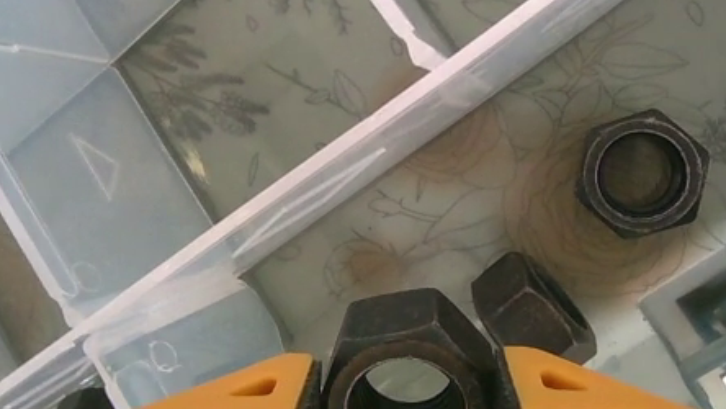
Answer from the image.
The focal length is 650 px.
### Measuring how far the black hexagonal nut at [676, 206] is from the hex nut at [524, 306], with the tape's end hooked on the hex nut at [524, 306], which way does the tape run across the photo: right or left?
Right.

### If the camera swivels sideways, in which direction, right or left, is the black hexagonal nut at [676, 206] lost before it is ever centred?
Left.

